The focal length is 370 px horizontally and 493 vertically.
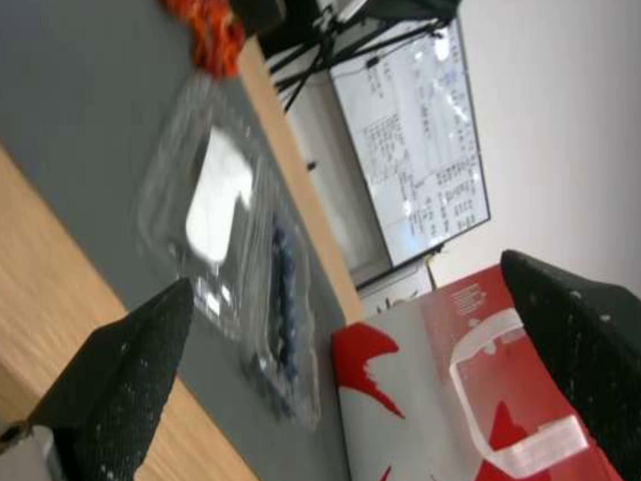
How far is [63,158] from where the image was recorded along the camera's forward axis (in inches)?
7.09

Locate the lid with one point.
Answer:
[211,194]

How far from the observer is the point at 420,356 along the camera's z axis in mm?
491

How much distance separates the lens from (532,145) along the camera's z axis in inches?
114.80

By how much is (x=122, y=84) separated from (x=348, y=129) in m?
2.53

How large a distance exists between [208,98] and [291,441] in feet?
0.87

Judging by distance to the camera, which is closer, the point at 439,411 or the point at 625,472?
the point at 625,472

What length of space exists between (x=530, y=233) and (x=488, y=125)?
0.98 m

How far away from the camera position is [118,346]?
0.267 ft

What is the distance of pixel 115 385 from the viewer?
0.243ft

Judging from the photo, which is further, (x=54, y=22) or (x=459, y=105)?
(x=459, y=105)

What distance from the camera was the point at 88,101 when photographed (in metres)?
0.21

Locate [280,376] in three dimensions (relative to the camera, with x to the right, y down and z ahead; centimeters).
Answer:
(-3.6, 9.3, 33.7)

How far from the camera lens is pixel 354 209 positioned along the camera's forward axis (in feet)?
10.91

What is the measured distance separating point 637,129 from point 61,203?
3843 millimetres

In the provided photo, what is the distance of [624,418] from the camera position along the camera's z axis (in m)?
0.08

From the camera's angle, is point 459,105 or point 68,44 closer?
point 68,44

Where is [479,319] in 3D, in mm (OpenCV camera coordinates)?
(205, 77, 483)
